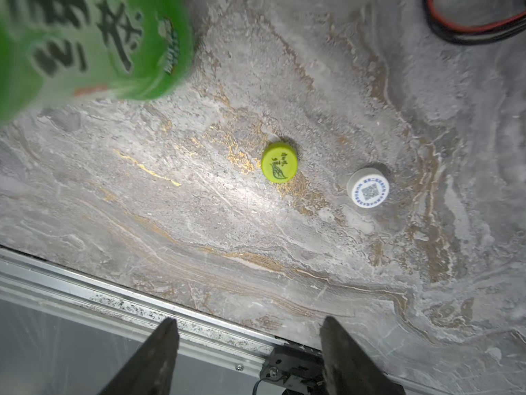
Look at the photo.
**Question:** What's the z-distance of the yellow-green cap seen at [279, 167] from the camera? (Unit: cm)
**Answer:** 18.5 cm from the camera.

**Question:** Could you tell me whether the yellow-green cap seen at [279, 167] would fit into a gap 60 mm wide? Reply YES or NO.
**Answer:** YES

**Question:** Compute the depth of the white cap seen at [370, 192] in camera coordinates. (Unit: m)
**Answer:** 0.189 m or so.

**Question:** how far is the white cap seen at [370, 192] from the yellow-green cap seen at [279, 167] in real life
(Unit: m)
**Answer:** roughly 0.078 m

